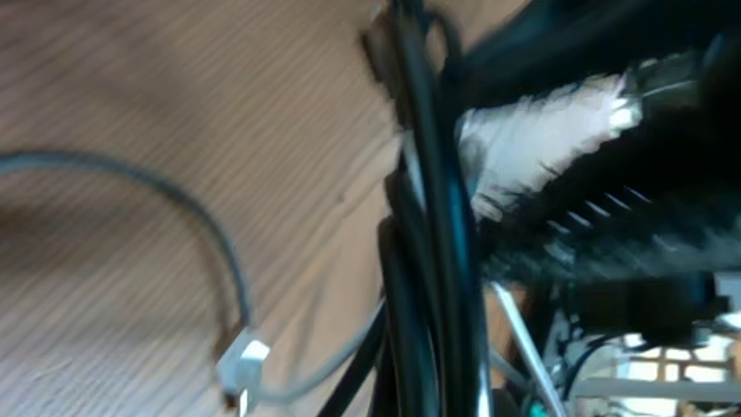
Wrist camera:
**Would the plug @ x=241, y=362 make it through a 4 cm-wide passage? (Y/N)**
Y

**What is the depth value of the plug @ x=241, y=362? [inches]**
Somewhere near 10.4 in.

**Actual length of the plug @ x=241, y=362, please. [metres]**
0.036 m, roughly.

